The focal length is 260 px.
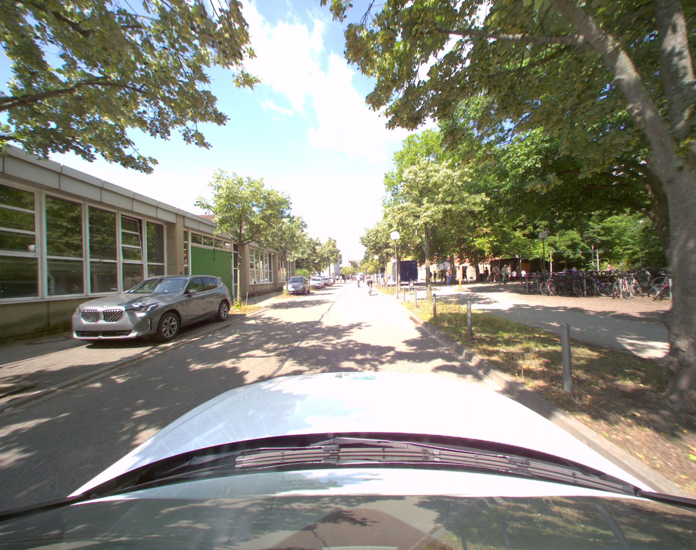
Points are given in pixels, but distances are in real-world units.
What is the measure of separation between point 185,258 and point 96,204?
501cm

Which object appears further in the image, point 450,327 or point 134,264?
point 134,264

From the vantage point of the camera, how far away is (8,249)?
6.90 metres

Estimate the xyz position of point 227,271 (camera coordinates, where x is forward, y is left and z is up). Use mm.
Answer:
(18062, 8680, 145)

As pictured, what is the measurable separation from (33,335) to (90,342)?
207 cm

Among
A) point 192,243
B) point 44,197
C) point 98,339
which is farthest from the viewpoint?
point 192,243

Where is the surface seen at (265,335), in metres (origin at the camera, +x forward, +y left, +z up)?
(6.98, 2.35, -1.63)

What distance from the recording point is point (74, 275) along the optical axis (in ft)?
29.8

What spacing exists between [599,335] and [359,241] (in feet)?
82.5

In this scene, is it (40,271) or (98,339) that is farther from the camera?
(40,271)

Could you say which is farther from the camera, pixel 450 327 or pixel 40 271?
pixel 40 271

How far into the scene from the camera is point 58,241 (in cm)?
796

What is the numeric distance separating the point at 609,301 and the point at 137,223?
18.6 meters

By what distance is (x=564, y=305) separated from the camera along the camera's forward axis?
931 cm

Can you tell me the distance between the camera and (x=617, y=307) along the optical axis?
825 centimetres

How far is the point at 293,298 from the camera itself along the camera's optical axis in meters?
19.1

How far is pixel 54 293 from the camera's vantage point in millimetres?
7985

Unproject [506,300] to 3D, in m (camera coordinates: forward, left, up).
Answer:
(11.42, -6.72, -1.18)

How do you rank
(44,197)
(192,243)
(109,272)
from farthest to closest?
1. (192,243)
2. (109,272)
3. (44,197)

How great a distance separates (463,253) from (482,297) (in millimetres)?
28995

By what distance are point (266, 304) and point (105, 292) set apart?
6846 millimetres

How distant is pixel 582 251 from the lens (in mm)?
29456

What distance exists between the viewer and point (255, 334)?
718 cm
